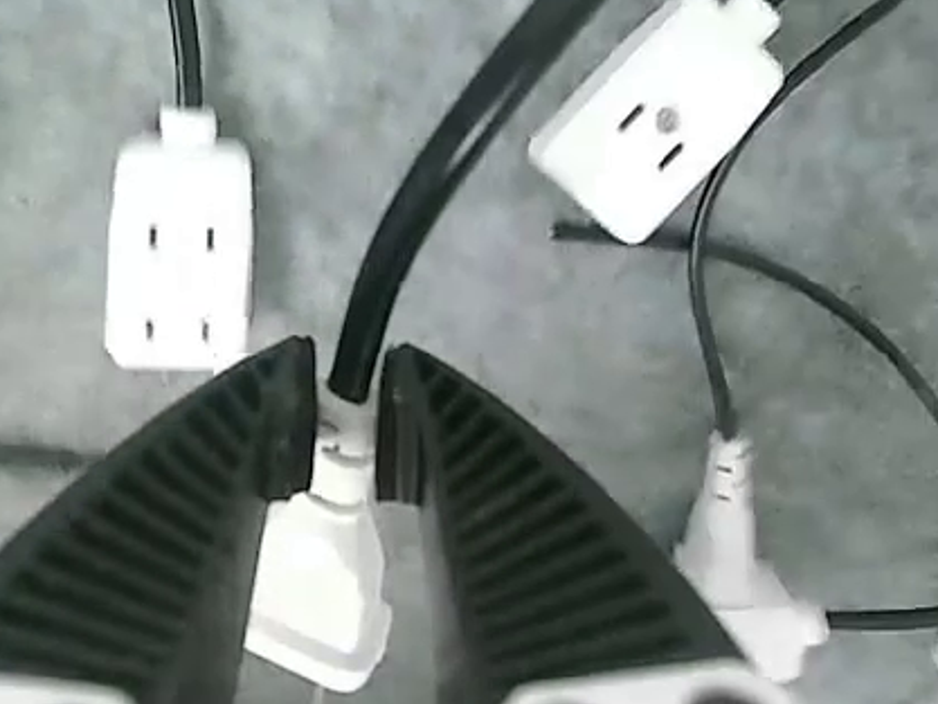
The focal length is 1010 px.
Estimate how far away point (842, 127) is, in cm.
23.3
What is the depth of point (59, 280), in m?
0.242
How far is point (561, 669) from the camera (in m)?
0.081
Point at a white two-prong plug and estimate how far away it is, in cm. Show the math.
Position in the image: (777, 626)
Endpoints: (704, 487), (790, 680)
Size in the image = sqrt((790 - 704)^2 + (680 - 487)^2) = 211 px
True size: about 5.1 cm
Depth = focal length * true size / size in the image = 1010 * 5.1 / 211 = 24.4 cm
